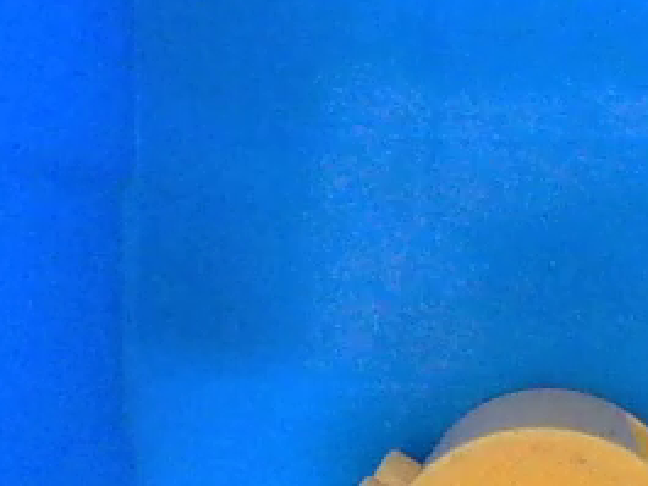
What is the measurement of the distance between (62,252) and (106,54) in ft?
0.095

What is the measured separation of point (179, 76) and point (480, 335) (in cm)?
5.6

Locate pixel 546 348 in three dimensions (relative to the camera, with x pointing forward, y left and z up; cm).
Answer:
(12.7, -3.0, -1.4)

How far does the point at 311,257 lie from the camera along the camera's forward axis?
137 millimetres

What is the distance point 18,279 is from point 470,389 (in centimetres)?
6.1

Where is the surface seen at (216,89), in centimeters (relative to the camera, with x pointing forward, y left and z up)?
(14.1, 1.5, 2.1)

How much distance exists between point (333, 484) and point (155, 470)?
0.091ft

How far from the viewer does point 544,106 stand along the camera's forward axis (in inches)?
5.02

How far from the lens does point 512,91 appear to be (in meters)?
0.129

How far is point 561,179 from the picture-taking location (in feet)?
0.417

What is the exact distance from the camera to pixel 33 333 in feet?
0.417

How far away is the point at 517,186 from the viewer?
129mm

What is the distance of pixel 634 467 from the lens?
0.092 metres

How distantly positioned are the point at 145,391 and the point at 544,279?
2.39 inches

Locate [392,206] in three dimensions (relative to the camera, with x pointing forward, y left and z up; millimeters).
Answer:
(133, -10, 5)

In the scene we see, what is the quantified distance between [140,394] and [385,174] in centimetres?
4.9

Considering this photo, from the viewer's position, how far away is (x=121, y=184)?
0.469 feet

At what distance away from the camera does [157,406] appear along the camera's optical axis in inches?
5.61
